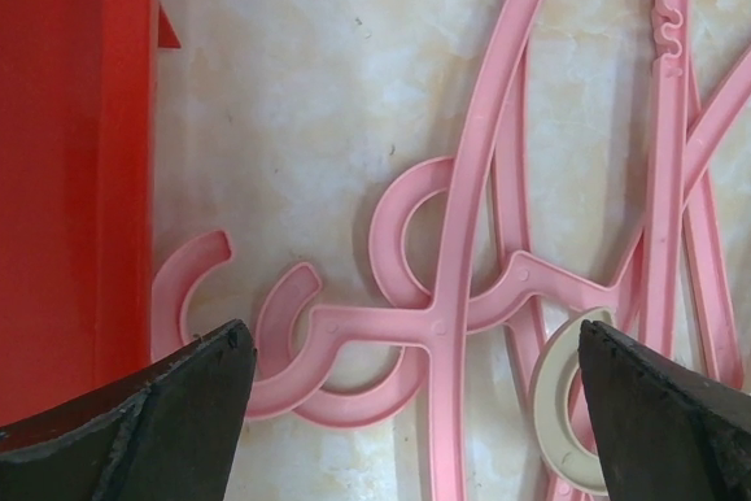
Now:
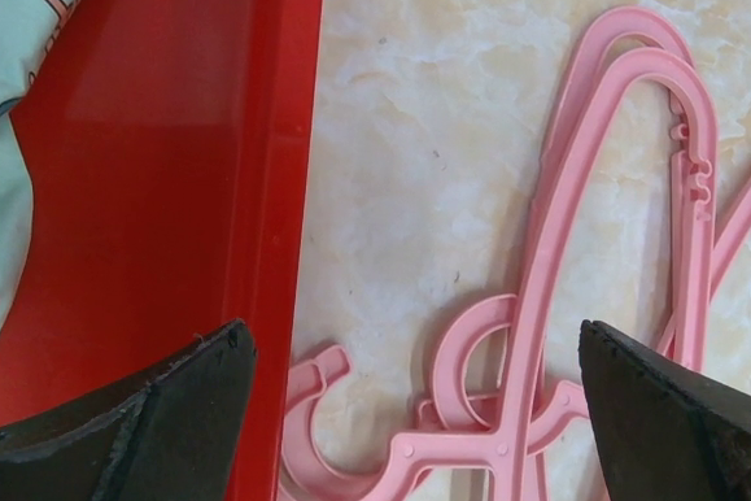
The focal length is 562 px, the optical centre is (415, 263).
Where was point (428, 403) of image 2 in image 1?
[365, 275]
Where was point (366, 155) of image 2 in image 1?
[282, 28]
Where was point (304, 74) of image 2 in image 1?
out of view
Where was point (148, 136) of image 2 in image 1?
[53, 24]
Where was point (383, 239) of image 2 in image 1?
[307, 114]
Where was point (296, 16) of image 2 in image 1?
out of view
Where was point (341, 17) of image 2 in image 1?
out of view
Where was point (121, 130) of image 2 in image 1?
[25, 19]
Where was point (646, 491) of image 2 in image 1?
on the gripper
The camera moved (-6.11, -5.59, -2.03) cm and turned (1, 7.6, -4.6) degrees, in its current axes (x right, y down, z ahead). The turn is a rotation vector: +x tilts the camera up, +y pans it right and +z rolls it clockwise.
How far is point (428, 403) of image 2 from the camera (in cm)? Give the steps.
In image 1: (365, 275)
Lens distortion: small
Corrected for the turn = (365, 275) rotated by (-1, -7.6, 4.6) degrees = (287, 278)
Shift in x = 287 - 428 = -141 px
Pixels from centre = 287 - 415 = -128 px
Depth = (focal length * move right - pixels from centre * move ahead) / shift = (562 * (-6.11) - (-128) * (-2.03)) / (-141) = (-3433.82 - 259.84) / (-141) = -3693.66 / (-141) = 26.2 cm
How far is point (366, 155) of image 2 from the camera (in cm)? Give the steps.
In image 1: (282, 28)
Lens distortion: small
Corrected for the turn = (282, 28) rotated by (-1, -7.6, 4.6) degrees = (222, 17)
Shift in x = 222 - 366 = -144 px
Pixels from centre = 222 - 415 = -193 px
Depth = (focal length * move right - pixels from centre * move ahead) / shift = (562 * (-6.11) - (-193) * (-2.03)) / (-144) = (-3433.82 - 391.79) / (-144) = -3825.61 / (-144) = 26.6 cm
